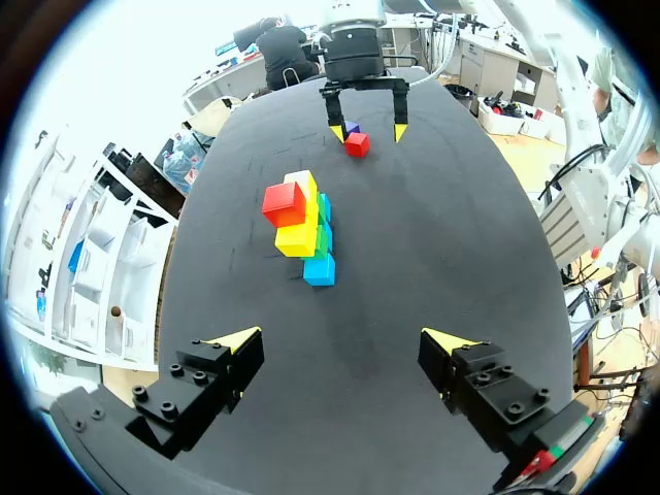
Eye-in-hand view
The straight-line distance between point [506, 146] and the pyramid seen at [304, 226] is 192 cm.
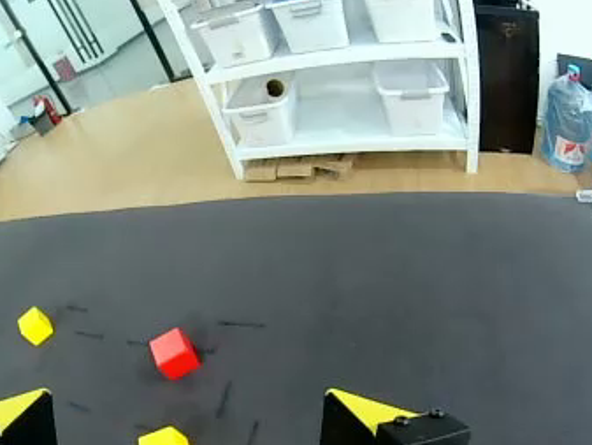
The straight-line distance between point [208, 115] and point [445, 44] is 185 cm.
